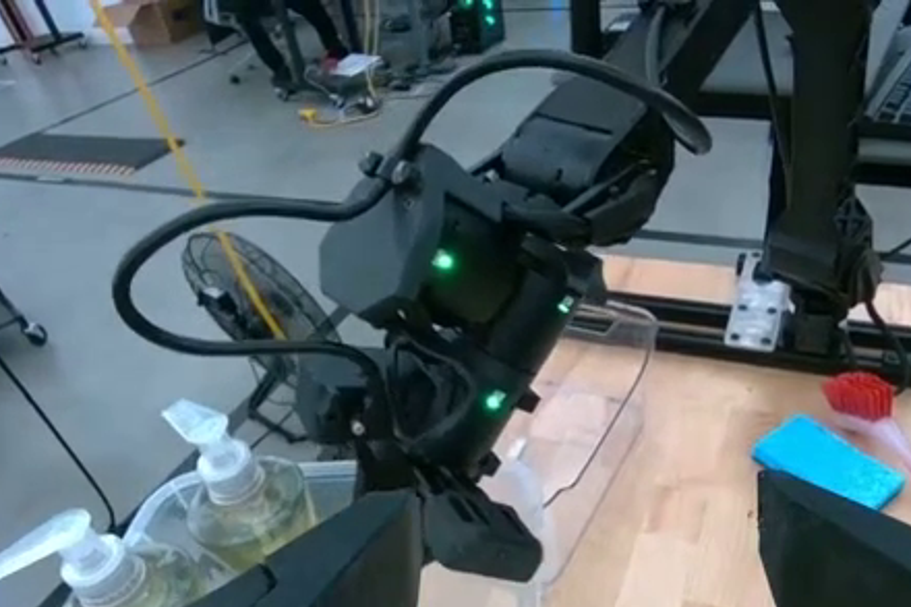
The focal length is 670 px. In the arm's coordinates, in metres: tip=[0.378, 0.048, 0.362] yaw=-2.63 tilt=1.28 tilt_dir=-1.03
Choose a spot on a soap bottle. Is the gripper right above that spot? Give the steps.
Soap bottle: pixel (135, 583)
Going straight down, the gripper lands: below the picture
Error right in the picture ≈ -0.198 m
Error up in the picture ≈ 0.107 m
Picture right, in the arm's axes = (cos(yaw), sin(yaw)) = (cos(-2.63), sin(-2.63)) = (-0.872, -0.490)
Picture up, in the arm's axes = (-sin(yaw), cos(yaw)) = (0.490, -0.872)
Move = error right × picture right + error up × picture up = -0.198 × (-0.872, -0.490) + 0.107 × (0.490, -0.872) = (0.225, 0.004) m
New position = tip + move = (0.378, 0.048) + (0.225, 0.004) = (0.603, 0.052) m
Length of the move = √(0.225² + 0.004²) = 0.225 m
Lined up (within 0.02 m)? 0.225 ≥ 0.02, so no
